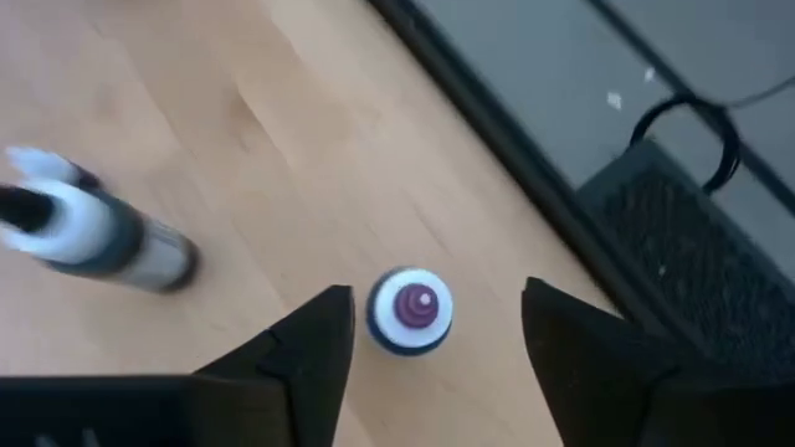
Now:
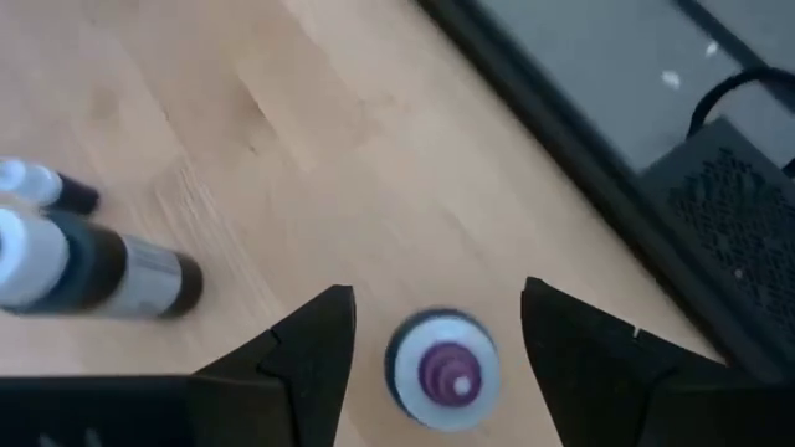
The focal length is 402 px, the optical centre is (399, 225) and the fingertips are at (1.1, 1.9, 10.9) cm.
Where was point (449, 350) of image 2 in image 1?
[415, 288]
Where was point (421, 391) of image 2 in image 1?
[397, 317]
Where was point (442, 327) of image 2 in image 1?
[409, 275]
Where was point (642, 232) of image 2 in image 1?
[578, 231]
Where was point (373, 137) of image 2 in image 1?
[353, 141]
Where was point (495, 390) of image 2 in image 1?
[449, 309]
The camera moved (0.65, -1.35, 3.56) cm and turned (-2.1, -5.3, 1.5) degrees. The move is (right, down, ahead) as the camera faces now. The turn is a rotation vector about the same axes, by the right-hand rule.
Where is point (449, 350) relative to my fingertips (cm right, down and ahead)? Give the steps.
Same point in image 1: (415, 288)
Lens distortion: small
Corrected for the turn = (415, 288) rotated by (2.1, 5.3, -1.5) degrees = (454, 272)
Shift in y = 272 - 350 = -78 px
Pixels from centre = 272 - 225 = 47 px
Depth = (focal length * move down - pixels from centre * move ahead) / shift = (402 * (-1.35) - 47 * 3.56) / (-78) = (-542.7 - 167.32) / (-78) = -710.02 / (-78) = 9.1 cm
Right of the camera = (x - centre x) * depth / focal length = (449 - 399) * 9.1 / 402 = 1.1 cm
Down from the camera = (y - centre y) * depth / focal length = (350 - 225) * 9.1 / 402 = 2.8 cm
Offset = (right, down, depth) - fingertips = (1.1, 2.8, 9.1) - (1.1, 1.9, 10.9) = (0.0, 0.9, -1.8) cm
Between the fingers? yes
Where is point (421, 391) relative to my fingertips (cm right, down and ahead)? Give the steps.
Same point in image 1: (397, 317)
Lens distortion: small
Corrected for the turn = (397, 317) rotated by (2.1, 5.3, -1.5) degrees = (436, 301)
Shift in y = 301 - 391 = -90 px
Pixels from centre = 301 - 225 = 76 px
Depth = (focal length * move down - pixels from centre * move ahead) / shift = (402 * (-1.35) - 76 * 3.56) / (-90) = (-542.7 - 270.56) / (-90) = -813.26 / (-90) = 9.0 cm
Right of the camera = (x - centre x) * depth / focal length = (421 - 399) * 9.0 / 402 = 0.5 cm
Down from the camera = (y - centre y) * depth / focal length = (391 - 225) * 9.0 / 402 = 3.7 cm
Offset = (right, down, depth) - fingertips = (0.5, 3.7, 9.0) - (1.1, 1.9, 10.9) = (-0.6, 1.8, -1.9) cm
Between the fingers? maybe
